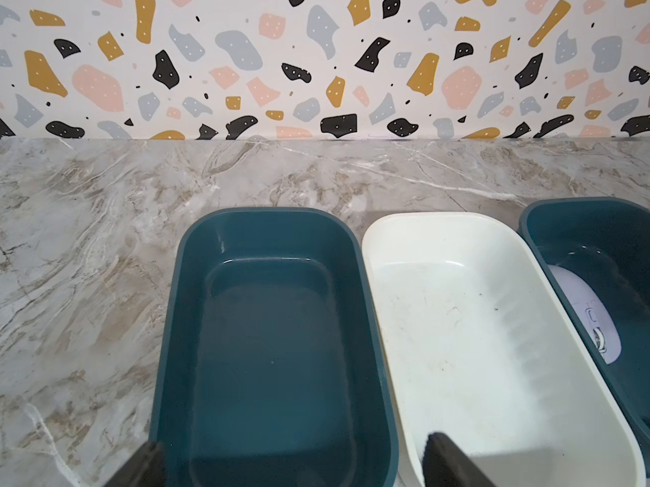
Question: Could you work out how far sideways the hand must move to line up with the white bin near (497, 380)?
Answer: Right: 19.5 centimeters.

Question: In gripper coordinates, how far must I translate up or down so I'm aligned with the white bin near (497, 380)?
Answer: Down: 14.5 centimeters.

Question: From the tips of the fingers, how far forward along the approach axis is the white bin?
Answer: 17.3 centimeters.

